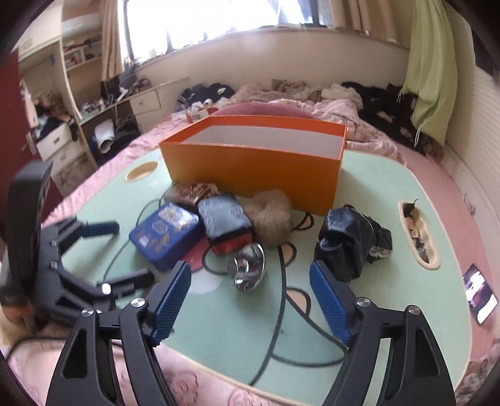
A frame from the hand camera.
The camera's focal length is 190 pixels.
Along the camera's viewing axis, the open orange cardboard box at (x=256, y=162) is 19.0 cm out.
The shiny round metal cup at (x=247, y=270) is approximately 3.2 cm in width.
Measured point to point, the shiny round metal cup at (x=247, y=270) and the open orange cardboard box at (x=256, y=162) are 10.8 cm apart.
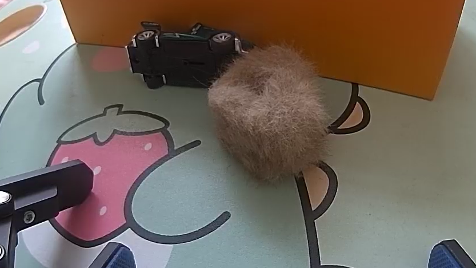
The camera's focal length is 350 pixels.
Along the camera's viewing axis, the fuzzy brown scrunchie at (x=270, y=110) is 12.2 cm out.
The fuzzy brown scrunchie at (x=270, y=110) is approximately 4.2 cm in width.
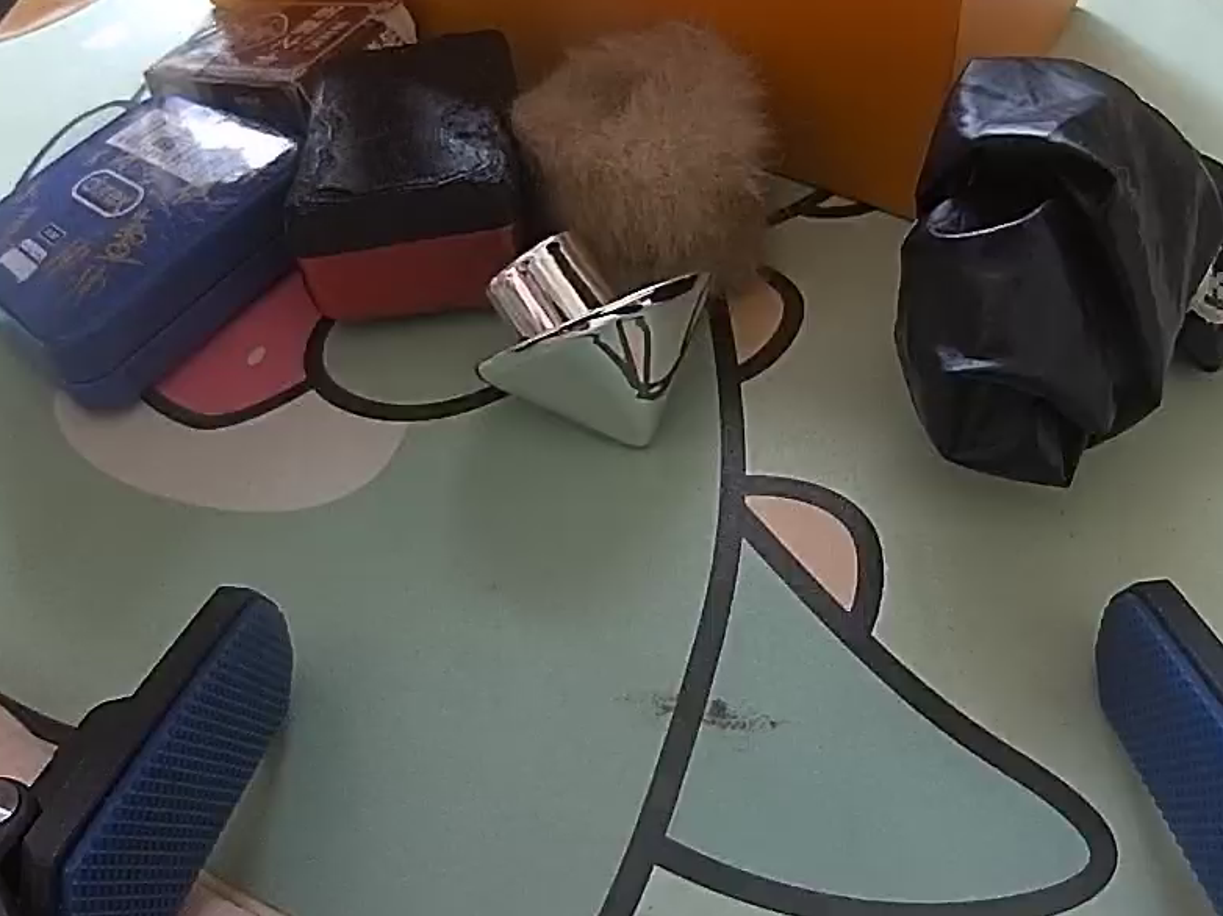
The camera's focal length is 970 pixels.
Along the camera's viewing axis, the black plastic bag at (x=1051, y=274) is 10.9 cm out.
The brown fur ball at (x=645, y=147) is approximately 3.9 cm in width.
